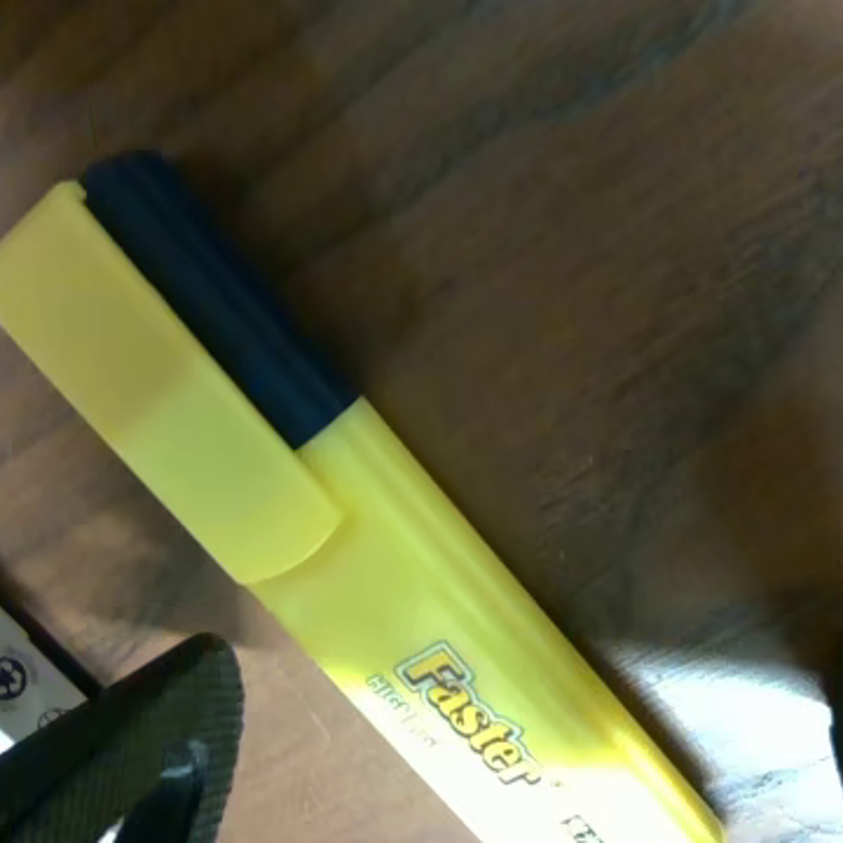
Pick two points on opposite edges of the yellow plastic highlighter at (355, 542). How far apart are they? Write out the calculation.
Real span ~ 2.3 cm
Endpoints: (274, 614), (430, 477)
Span in pixels = sqrt((430 - 274)**2 + (614 - 477)**2) = 208 px
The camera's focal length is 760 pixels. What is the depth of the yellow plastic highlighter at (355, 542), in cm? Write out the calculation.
Depth = focal length * real span / span in pixels = 760 * 2.3 / 208 = 8.4 cm
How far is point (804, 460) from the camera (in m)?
0.086
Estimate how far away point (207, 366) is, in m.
0.074
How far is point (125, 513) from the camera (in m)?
0.100
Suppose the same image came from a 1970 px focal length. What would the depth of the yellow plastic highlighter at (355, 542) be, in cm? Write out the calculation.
Depth = focal length * real span / span in pixels = 1970 * 2.3 / 208 = 21.8 cm
